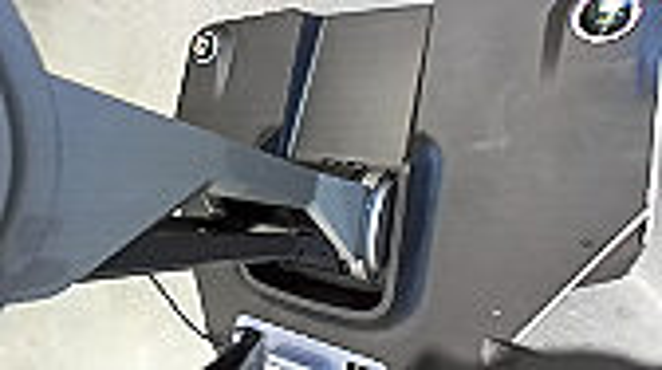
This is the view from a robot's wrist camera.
**Question:** How much distance separates the camera from the point at x=352, y=159 in cm? Roughly is fine.
**Answer:** approx. 49cm

**Question:** How much distance separates the camera from the point at x=419, y=127 in cm? Roughly is fine.
**Answer:** approx. 42cm

**Question:** How much distance separates the camera from the point at x=612, y=88 in cm? Roughly is fine.
**Answer:** approx. 35cm

**Question:** How much distance separates the camera from the point at x=388, y=151 in cm? Roughly is fine.
**Answer:** approx. 46cm

